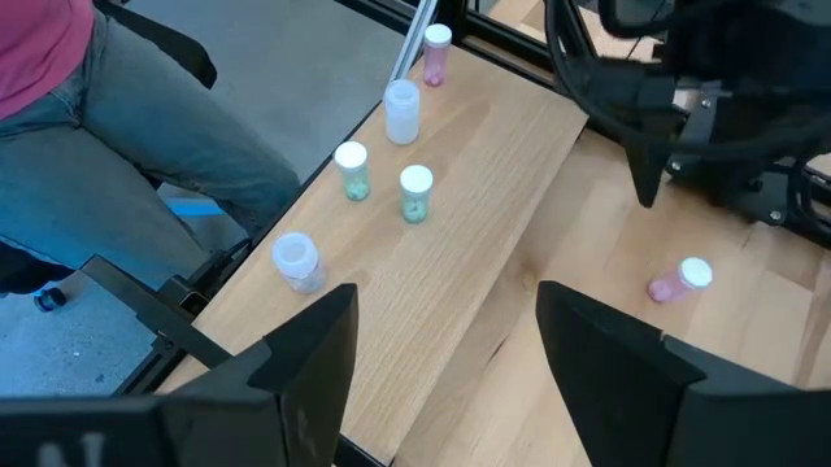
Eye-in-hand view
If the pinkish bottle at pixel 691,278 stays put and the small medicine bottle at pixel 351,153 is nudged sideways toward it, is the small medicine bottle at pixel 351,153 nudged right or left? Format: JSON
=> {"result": "right"}
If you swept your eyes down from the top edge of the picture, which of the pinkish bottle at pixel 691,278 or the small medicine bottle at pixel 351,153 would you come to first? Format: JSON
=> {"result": "the small medicine bottle"}
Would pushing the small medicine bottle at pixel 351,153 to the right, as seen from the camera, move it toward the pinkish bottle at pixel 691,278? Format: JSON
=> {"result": "yes"}
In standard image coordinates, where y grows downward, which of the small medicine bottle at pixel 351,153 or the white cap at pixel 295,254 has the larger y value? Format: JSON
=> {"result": "the white cap"}
